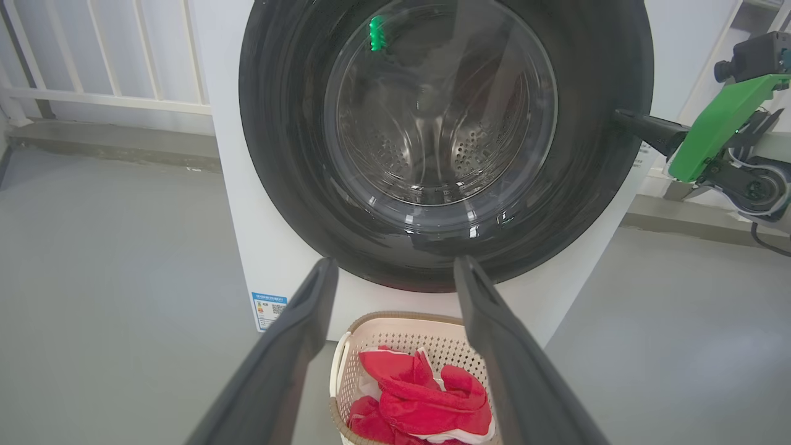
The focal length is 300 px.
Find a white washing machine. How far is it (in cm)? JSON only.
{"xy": [232, 183], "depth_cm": 44.9}
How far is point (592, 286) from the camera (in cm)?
93.7
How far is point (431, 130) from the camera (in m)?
0.43
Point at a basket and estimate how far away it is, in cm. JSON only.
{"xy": [395, 317], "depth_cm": 56.9}
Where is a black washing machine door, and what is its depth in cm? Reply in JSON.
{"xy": [297, 154], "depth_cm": 39.8}
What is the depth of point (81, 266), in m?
0.78
